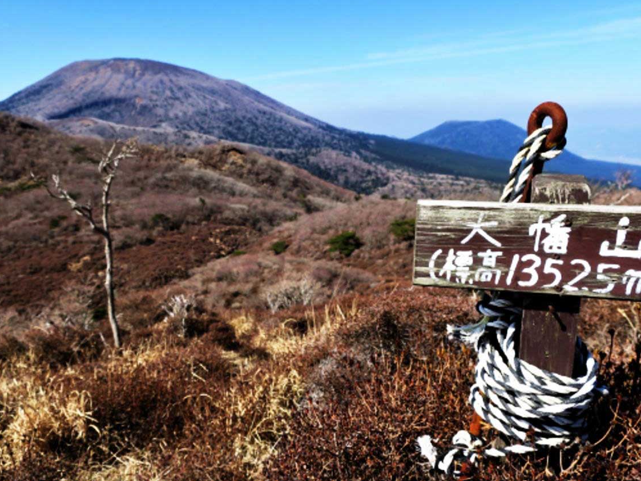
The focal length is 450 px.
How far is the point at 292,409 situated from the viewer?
3.33m

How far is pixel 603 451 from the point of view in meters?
1.63

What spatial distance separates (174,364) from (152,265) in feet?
52.2

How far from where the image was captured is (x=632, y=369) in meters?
2.01

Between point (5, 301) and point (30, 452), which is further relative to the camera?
point (5, 301)

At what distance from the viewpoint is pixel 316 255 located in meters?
17.9

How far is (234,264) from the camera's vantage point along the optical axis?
53.0ft

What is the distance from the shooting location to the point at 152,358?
500 centimetres

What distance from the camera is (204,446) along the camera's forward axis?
2823 mm

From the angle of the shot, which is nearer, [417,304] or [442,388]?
[442,388]

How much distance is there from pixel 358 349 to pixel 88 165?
118 ft

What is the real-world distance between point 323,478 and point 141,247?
22375mm

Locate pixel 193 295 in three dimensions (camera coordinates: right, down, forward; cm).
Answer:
(-260, 113, 933)

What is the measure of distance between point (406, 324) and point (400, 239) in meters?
13.6

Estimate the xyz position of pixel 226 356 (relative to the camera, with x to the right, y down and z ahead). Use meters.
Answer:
(-1.12, 1.40, 5.48)

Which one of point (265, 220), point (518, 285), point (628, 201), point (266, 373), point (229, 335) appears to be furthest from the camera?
point (265, 220)

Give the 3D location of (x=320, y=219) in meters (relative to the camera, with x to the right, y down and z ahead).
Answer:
(0.01, -1.02, 21.95)

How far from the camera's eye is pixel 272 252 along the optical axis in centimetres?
1921

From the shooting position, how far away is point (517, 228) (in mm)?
1506

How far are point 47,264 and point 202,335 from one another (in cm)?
1678

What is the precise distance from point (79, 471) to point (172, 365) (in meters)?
1.30

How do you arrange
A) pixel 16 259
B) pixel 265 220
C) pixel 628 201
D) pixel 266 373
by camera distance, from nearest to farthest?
1. pixel 266 373
2. pixel 628 201
3. pixel 16 259
4. pixel 265 220

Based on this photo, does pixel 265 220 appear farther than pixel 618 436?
Yes
